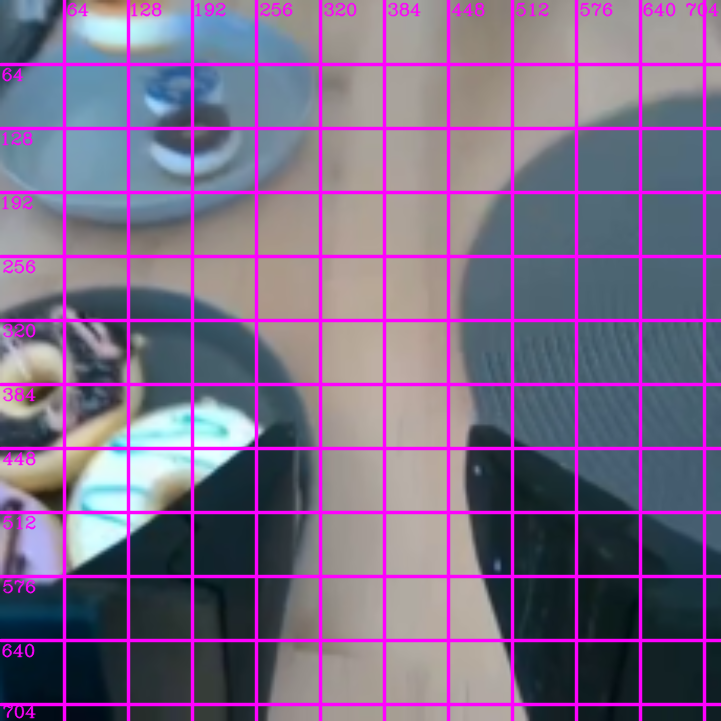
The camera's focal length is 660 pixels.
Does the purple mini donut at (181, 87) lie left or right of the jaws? left
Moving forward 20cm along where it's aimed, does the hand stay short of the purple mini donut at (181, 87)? yes
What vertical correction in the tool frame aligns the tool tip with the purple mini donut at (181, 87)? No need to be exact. up by 7cm
